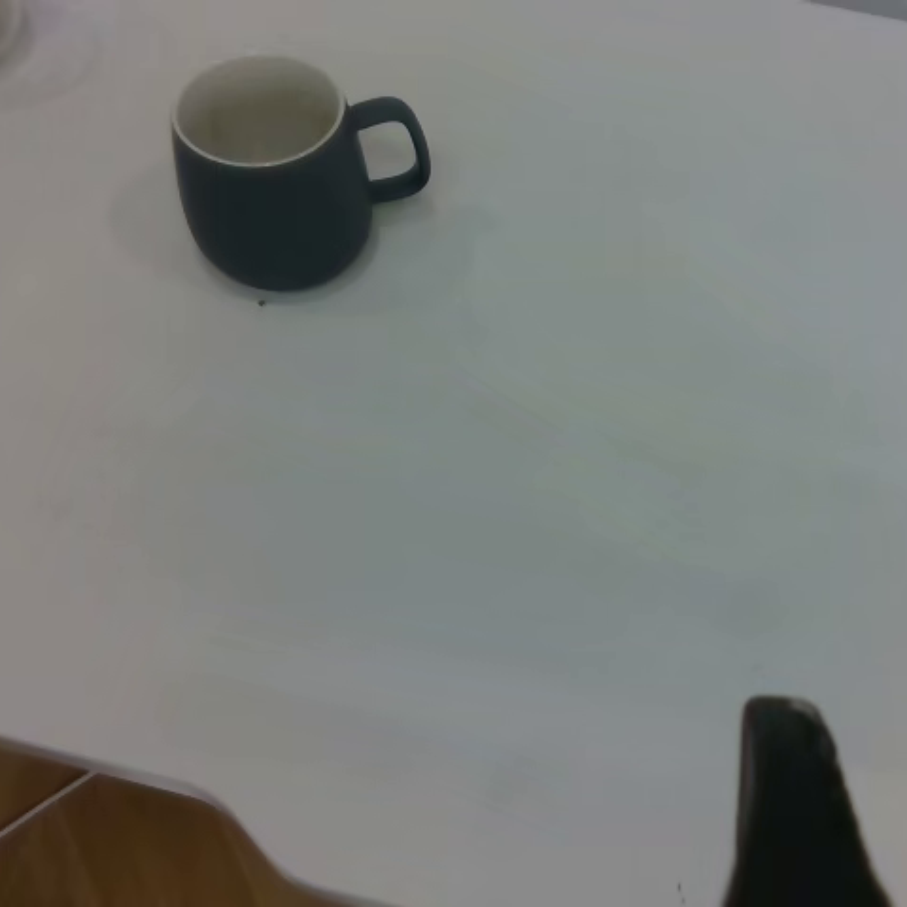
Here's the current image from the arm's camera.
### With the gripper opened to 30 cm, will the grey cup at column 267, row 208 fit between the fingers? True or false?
True.

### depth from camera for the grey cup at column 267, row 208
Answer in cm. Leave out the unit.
54.1

